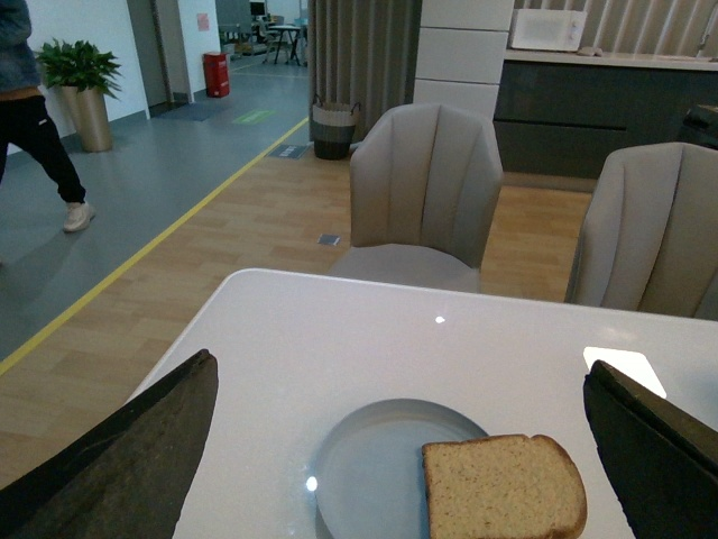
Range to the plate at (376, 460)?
48.2 centimetres
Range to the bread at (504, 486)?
42.0 centimetres
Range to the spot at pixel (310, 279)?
82.9 centimetres
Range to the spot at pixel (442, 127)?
112.3 centimetres
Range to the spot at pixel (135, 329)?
180.1 centimetres
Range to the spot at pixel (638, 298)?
106.5 centimetres
